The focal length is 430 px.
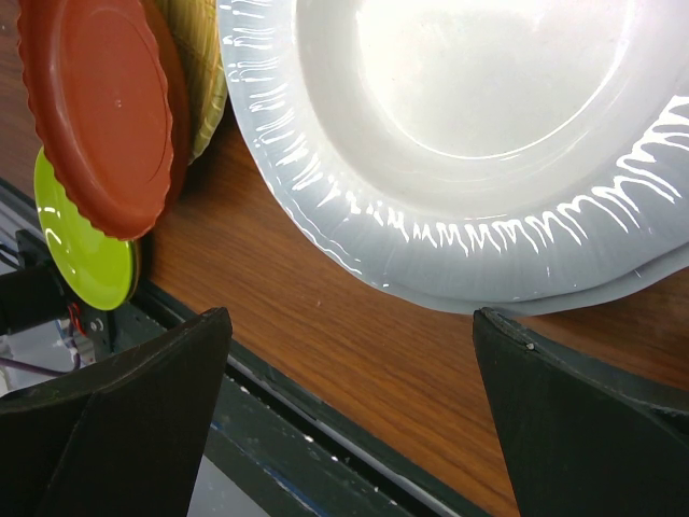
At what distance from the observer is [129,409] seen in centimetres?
8.4

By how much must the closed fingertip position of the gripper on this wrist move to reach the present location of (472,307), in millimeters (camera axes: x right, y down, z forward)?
(44, -3, 1)

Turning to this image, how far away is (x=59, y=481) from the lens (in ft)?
0.214

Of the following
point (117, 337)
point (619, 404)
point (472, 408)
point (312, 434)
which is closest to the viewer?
point (619, 404)

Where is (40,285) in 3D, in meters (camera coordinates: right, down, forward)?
(-0.321, 0.021, 0.430)

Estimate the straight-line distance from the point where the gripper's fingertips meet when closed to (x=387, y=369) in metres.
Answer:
0.103

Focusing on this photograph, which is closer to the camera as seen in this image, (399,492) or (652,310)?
(652,310)

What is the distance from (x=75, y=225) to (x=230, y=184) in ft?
0.695

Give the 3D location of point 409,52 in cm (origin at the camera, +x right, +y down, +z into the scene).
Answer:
(2.2, -8.1, 16.1)

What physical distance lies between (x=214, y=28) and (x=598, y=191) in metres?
0.197

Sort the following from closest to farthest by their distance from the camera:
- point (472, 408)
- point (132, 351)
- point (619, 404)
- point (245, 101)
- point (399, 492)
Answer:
point (619, 404) → point (132, 351) → point (245, 101) → point (472, 408) → point (399, 492)

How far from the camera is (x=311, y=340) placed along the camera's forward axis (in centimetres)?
27.1

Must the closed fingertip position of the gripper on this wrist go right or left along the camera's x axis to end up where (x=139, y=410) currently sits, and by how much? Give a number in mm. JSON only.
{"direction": "left", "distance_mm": 43}

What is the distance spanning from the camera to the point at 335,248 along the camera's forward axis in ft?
0.582

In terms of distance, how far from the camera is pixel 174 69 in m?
0.215

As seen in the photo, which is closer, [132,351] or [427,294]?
[132,351]

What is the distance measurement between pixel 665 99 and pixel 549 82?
0.120 ft

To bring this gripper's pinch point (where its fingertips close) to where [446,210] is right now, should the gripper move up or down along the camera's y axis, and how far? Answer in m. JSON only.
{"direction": "up", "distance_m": 0.038}

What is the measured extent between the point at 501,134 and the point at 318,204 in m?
0.075

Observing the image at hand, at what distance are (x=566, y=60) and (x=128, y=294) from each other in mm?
349

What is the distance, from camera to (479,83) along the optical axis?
15.0 centimetres

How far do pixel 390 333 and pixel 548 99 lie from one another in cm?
13.8

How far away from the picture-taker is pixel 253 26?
16.8 centimetres

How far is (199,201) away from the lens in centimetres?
29.4

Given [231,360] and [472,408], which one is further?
[231,360]

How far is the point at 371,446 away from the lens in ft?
0.884

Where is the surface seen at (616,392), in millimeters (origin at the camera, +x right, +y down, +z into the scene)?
(46, 22, 74)
